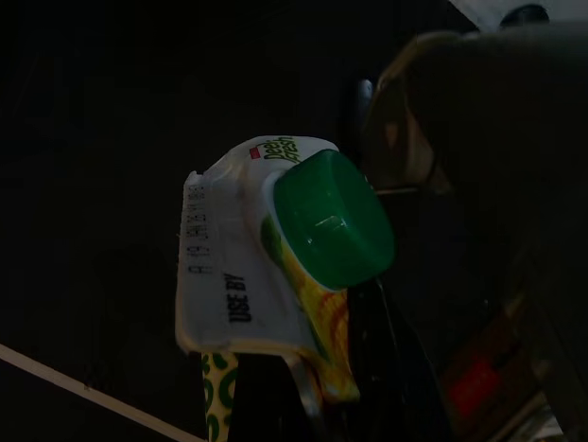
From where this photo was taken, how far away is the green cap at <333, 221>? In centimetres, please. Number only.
6.5
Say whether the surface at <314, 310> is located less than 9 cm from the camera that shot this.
Yes
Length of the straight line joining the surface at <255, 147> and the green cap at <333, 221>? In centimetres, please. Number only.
4.7
